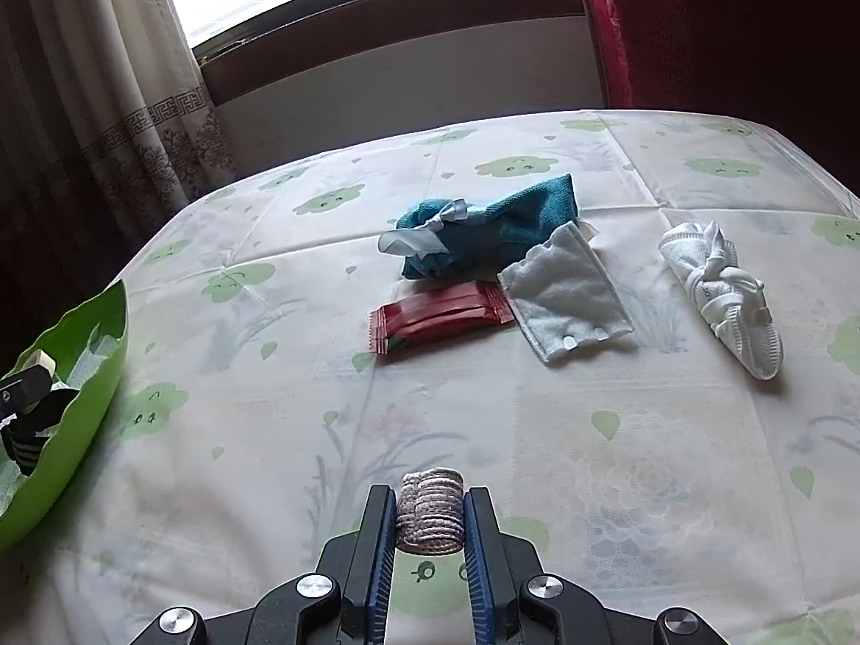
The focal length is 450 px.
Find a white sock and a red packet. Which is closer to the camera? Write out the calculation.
White sock: pixel (719, 296), depth ≈ 16.5 cm
Red packet: pixel (440, 318), depth ≈ 21.3 cm
Compare the depths: 16.5 < 21.3
Closer to the camera: white sock
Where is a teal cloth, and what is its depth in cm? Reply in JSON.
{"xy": [484, 222], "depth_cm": 22.6}
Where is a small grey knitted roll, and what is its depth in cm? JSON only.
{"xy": [430, 520], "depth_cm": 11.3}
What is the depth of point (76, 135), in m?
0.69
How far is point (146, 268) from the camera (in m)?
0.42
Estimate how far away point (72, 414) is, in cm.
19.1
